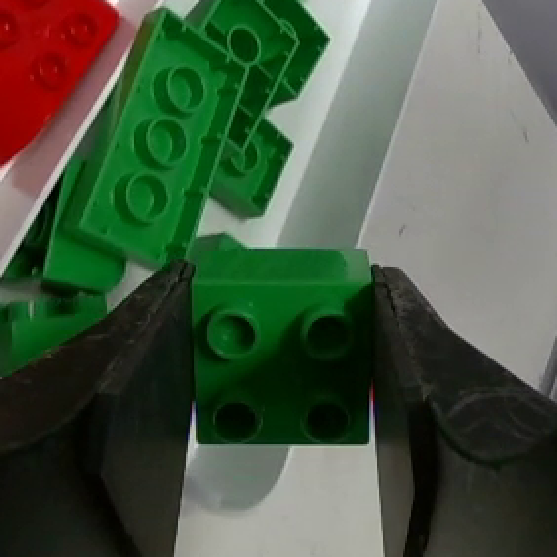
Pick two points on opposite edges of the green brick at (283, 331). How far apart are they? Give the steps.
Physical size ~ 3.5 cm
Opposite edges: (283, 249), (283, 445)
Apparent size = 445 - 249 = 196 px
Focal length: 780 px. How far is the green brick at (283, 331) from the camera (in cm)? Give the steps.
Depth = focal length * physical size / apparent size = 780 * 3.5 / 196 = 13.9 cm
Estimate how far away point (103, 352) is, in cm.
9.8
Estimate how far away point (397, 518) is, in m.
0.094
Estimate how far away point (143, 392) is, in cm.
9.8
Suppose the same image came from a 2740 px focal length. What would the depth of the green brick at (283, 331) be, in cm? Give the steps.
Depth = focal length * physical size / apparent size = 2740 * 3.5 / 196 = 48.9 cm
